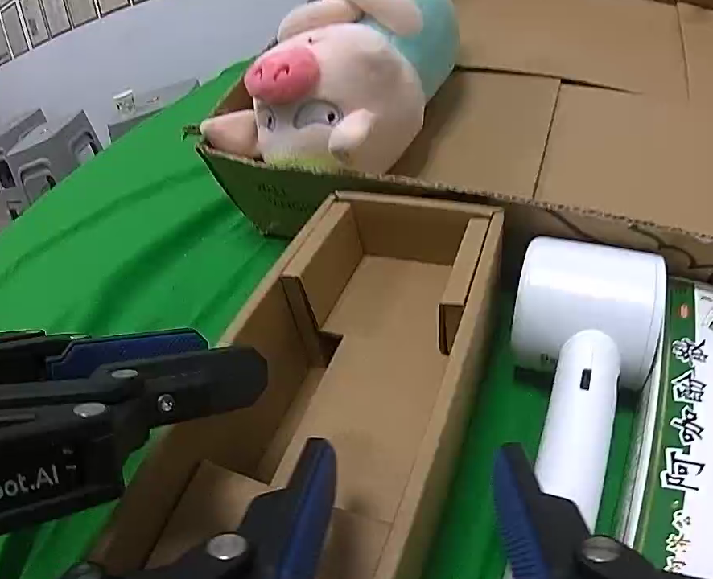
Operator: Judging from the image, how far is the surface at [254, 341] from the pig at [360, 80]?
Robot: ~0.145 m
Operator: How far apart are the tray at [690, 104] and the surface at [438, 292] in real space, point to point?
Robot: ~0.249 m
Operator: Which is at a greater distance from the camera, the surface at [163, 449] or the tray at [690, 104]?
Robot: The tray at [690, 104]
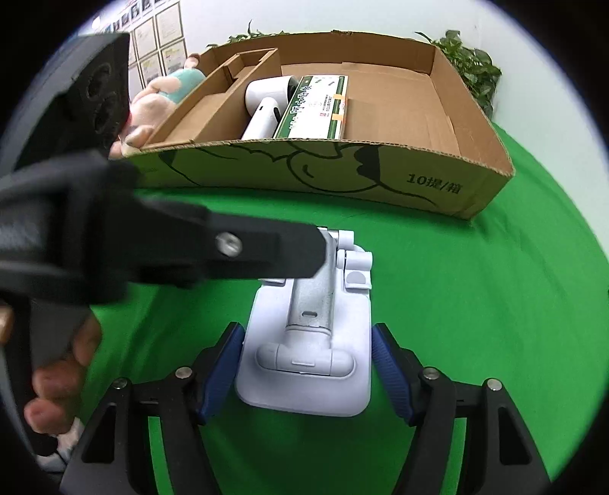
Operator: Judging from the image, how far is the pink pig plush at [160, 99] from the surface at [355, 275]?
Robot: ~0.281 m
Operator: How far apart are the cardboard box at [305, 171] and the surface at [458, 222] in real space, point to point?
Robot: ~0.127 m
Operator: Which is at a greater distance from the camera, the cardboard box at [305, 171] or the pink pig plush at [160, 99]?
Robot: The pink pig plush
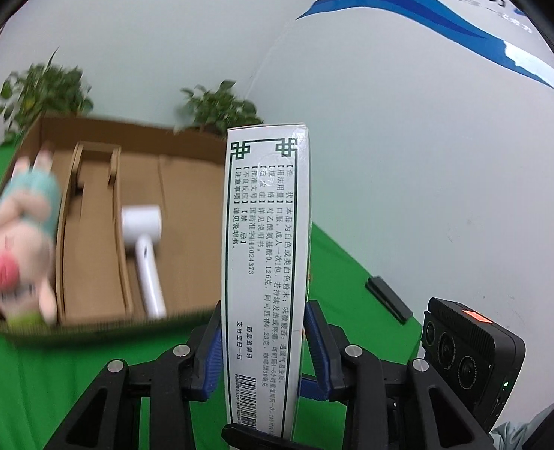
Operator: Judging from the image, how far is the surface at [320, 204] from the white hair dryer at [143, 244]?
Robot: ~0.700 m
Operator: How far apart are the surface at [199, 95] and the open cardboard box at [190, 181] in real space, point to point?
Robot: ~0.966 m
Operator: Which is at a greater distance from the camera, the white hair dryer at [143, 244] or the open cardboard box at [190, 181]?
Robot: The open cardboard box
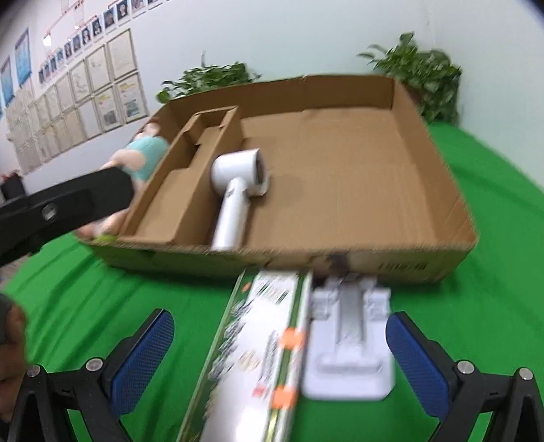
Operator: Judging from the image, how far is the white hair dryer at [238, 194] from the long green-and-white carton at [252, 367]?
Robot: ~0.187 m
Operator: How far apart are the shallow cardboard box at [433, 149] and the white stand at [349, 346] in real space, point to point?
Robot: ~0.231 m
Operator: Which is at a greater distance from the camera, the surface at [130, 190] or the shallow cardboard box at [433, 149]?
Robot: The shallow cardboard box at [433, 149]
